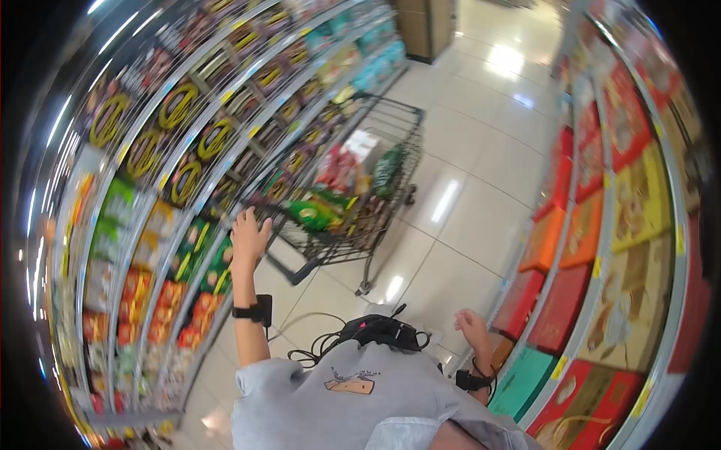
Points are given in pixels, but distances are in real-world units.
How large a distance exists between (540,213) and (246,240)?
162.4 centimetres

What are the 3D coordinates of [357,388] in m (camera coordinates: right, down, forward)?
(-0.009, 0.174, 0.207)

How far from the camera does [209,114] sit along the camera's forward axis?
91.9 centimetres

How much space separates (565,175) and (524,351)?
1140 mm

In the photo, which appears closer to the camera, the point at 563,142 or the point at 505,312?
the point at 505,312

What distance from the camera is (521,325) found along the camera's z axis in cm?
90.6

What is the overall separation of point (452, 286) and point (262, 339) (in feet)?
4.969

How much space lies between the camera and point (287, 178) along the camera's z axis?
157.2 centimetres

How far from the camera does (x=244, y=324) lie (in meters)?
0.361

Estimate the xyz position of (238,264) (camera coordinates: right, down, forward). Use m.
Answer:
(-0.244, 0.070, 0.394)

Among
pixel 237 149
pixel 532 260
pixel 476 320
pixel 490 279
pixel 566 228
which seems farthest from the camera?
pixel 490 279

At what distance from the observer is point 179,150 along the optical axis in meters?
0.865

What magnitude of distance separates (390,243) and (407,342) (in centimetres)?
102.9

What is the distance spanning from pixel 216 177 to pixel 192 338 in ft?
4.860

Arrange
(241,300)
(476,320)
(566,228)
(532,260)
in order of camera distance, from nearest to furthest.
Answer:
(241,300) < (476,320) < (566,228) < (532,260)

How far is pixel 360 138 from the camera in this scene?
1192 mm

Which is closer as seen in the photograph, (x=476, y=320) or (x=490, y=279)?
(x=476, y=320)

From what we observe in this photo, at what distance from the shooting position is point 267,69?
104.8cm

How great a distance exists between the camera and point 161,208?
940mm

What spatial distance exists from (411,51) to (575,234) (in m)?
2.375

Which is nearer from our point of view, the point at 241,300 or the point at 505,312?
the point at 241,300

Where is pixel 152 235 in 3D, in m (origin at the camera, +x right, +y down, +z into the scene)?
(-1.268, 0.044, 0.937)

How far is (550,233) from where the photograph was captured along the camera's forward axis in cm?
99.3
